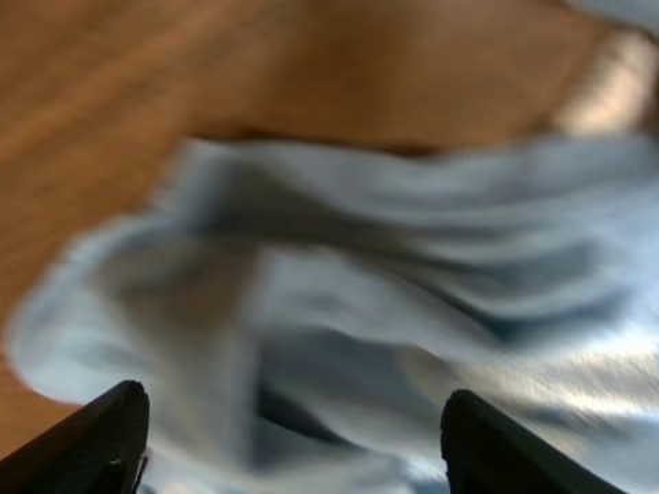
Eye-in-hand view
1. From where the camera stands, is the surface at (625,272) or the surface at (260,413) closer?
the surface at (625,272)
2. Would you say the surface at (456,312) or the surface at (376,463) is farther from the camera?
the surface at (376,463)
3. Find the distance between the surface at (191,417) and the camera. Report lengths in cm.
17.7 cm
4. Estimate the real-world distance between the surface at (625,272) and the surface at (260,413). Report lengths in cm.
13.6 cm
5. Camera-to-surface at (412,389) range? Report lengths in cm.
16.7 cm
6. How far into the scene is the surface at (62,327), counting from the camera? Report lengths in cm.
17.0 cm
